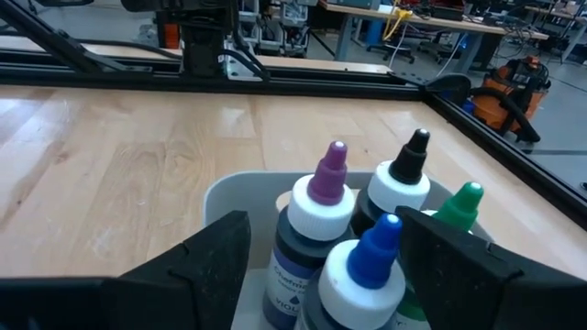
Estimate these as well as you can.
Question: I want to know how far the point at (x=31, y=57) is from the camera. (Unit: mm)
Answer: 384

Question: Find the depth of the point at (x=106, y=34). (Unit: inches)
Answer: 110.1

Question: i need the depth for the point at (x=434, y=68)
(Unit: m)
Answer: 3.458

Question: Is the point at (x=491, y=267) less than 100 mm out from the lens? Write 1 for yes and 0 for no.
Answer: 1

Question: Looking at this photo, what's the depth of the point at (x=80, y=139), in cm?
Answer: 29.0

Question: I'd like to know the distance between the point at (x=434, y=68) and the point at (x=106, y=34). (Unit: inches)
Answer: 137.3

